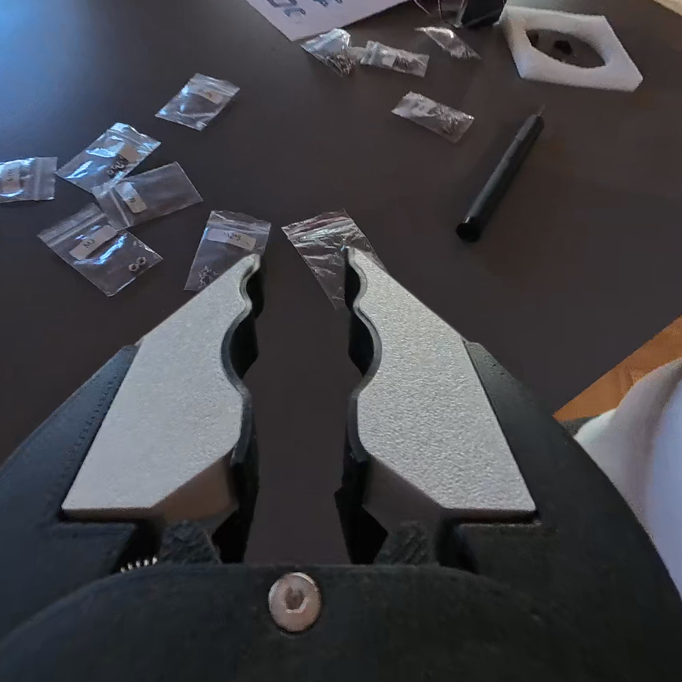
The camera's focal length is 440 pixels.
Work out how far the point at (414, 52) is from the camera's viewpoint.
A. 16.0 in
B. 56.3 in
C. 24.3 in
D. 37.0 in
A.
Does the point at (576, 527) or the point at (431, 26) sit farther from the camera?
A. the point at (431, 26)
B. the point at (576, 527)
A.
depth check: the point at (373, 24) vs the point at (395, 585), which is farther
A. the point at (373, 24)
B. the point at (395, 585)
A.
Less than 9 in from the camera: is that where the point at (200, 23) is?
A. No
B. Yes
A.
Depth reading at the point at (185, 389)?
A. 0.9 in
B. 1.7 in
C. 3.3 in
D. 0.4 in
C.
